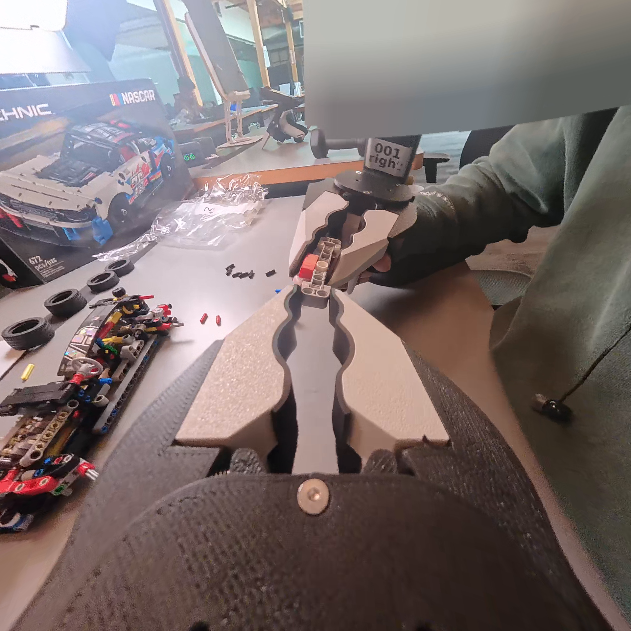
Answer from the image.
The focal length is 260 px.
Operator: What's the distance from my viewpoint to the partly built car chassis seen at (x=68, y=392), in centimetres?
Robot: Around 21.3 centimetres
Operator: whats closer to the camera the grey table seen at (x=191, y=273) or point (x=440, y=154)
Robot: The grey table seen at (x=191, y=273)
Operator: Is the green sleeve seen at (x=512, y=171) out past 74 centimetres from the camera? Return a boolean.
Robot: False
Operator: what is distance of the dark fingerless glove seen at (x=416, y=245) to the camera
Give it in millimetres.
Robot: Around 310 millimetres
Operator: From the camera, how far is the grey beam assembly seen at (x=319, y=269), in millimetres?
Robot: Around 159 millimetres
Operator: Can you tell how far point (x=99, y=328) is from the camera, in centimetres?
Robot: Around 26.5 centimetres
